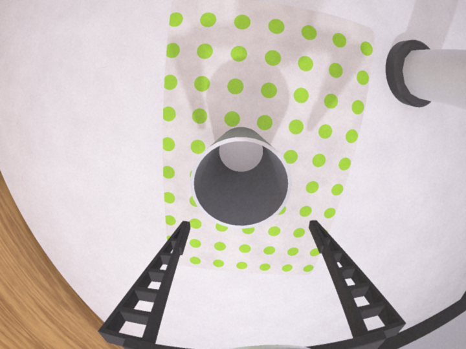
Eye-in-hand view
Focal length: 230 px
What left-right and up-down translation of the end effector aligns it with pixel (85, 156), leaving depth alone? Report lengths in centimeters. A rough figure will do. left by 23 cm, then up by 3 cm
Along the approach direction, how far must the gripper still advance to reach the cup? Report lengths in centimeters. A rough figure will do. 8 cm
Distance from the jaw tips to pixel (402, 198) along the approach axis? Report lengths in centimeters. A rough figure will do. 11 cm
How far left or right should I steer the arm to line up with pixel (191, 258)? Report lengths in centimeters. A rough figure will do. left by 8 cm
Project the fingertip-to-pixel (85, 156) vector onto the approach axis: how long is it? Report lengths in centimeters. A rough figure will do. 11 cm
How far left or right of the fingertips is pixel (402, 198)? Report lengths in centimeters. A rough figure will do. right by 26 cm
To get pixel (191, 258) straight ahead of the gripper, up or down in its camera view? down
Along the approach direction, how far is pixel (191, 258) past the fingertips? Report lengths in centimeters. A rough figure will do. 11 cm
